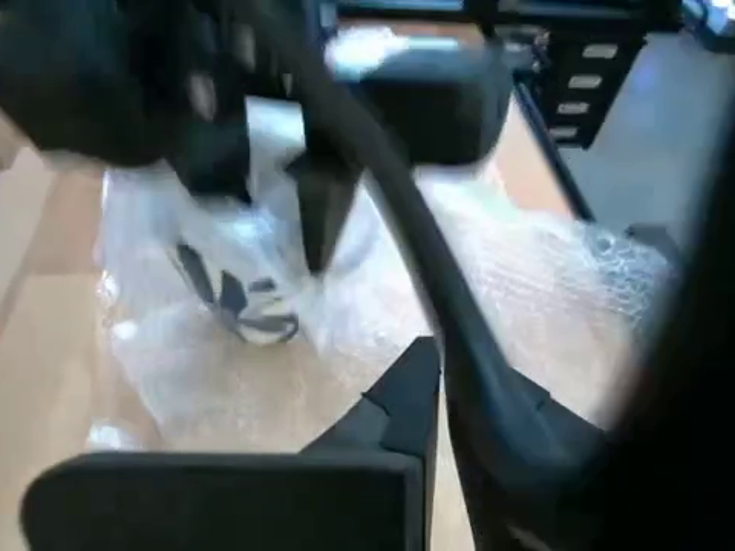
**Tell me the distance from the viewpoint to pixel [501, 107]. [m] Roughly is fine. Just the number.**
0.15

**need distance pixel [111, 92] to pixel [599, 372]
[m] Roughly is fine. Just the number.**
0.30

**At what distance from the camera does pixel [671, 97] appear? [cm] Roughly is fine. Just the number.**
204

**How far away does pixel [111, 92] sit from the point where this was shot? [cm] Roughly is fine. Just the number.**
12

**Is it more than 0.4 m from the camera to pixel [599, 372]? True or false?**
false

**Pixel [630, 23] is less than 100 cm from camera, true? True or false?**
true

